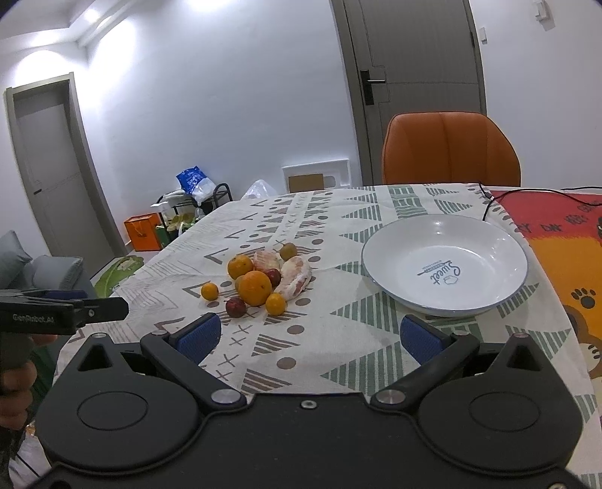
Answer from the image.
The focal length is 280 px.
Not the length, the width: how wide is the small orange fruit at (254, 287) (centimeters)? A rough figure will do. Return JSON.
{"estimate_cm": 4}
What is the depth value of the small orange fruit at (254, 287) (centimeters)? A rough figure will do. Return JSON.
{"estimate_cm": 34}
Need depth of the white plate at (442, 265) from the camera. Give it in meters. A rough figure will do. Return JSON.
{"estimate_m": 0.34}
